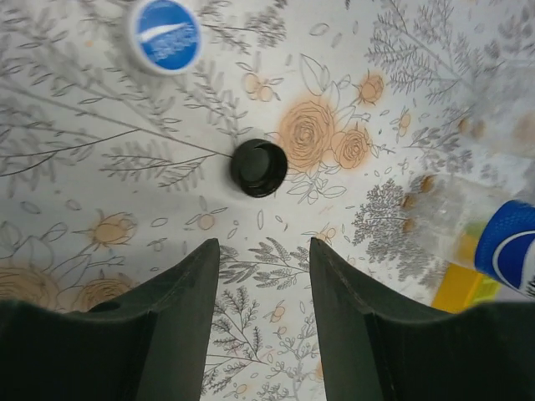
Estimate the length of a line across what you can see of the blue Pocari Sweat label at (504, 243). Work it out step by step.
Real size ≈ 5.3 cm
Opposite edges: (504, 203), (504, 283)
Apparent size = 283 - 203 = 80 px
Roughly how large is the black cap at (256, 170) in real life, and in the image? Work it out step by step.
Real size ≈ 3.0 cm
Opposite edges: (245, 193), (270, 143)
Apparent size = √((270 - 245)² + (193 - 143)²) = 56 px
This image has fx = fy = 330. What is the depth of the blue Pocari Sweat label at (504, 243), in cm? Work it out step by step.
Distance from the camera = focal length × real size / apparent size = 330 × 5.3 / 80 = 21.9 cm
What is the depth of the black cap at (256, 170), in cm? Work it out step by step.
Distance from the camera = focal length × real size / apparent size = 330 × 3.0 / 56 = 17.7 cm
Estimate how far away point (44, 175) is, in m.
0.135
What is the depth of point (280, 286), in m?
0.231
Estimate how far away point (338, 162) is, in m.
0.217
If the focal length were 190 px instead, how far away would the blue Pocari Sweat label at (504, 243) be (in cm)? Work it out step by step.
Distance from the camera = focal length × real size / apparent size = 190 × 5.3 / 80 = 12.6 cm
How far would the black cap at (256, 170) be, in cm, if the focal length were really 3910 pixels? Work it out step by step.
Distance from the camera = focal length × real size / apparent size = 3910 × 3.0 / 56 = 209.5 cm
